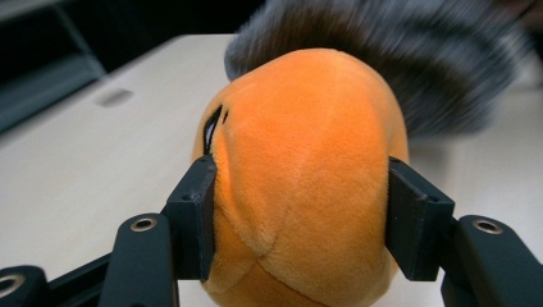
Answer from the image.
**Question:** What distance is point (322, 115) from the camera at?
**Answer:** about 8 centimetres

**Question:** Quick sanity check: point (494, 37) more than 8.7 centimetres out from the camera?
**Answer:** yes

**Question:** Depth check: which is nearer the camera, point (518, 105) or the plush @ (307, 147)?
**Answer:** the plush @ (307, 147)

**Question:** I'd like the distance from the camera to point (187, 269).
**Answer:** about 8 centimetres

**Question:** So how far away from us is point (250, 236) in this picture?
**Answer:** about 8 centimetres

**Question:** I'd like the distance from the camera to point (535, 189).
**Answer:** about 18 centimetres

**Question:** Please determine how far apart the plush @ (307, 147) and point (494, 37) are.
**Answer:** about 13 centimetres

